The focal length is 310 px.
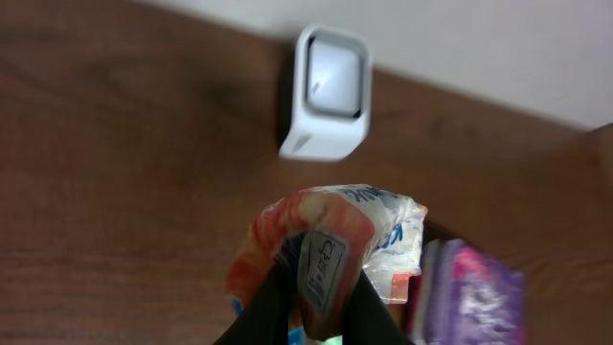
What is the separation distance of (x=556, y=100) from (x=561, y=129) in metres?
0.17

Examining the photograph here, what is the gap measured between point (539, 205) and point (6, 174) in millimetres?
741

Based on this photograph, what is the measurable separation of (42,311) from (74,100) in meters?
0.18

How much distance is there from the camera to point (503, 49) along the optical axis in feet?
1.46

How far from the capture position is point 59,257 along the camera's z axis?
0.24 metres

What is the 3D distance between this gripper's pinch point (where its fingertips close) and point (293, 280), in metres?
0.01

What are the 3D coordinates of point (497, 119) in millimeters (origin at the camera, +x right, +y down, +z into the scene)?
(365, -104, 597)

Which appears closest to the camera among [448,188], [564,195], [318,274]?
[318,274]

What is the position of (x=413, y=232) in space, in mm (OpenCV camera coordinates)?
(39, 22, 117)

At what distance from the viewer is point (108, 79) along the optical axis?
0.30m

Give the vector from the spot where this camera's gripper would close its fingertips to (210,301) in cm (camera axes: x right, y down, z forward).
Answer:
(-8.9, 8.2, 18.6)

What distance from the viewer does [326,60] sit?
318 millimetres

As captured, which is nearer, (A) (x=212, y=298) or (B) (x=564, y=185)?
(A) (x=212, y=298)

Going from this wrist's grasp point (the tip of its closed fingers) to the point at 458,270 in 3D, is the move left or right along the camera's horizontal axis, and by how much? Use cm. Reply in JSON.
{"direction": "right", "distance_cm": 16.6}

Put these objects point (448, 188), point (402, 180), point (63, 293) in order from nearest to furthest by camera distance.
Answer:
point (63, 293) → point (402, 180) → point (448, 188)

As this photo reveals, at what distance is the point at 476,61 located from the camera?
467mm

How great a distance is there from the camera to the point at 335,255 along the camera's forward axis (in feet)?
0.25

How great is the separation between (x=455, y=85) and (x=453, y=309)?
36.8cm

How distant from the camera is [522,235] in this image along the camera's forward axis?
517mm

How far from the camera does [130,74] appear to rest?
31.1 cm

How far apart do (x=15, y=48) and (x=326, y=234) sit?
13.83 inches

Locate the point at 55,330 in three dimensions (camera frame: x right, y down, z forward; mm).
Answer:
(-189, 117, 229)

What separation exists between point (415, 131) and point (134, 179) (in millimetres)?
382

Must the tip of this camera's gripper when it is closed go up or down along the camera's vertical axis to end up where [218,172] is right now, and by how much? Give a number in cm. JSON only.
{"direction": "up", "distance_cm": 3.5}

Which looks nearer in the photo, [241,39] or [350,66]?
[350,66]

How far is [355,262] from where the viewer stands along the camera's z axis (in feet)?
0.24
